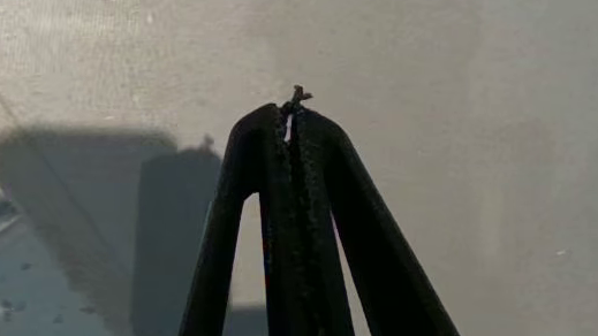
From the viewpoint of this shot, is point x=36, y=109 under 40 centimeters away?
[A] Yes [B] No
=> [A] Yes
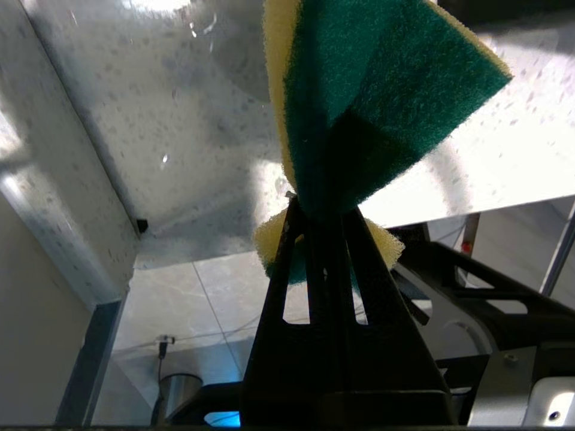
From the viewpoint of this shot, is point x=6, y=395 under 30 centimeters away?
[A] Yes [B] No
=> [A] Yes
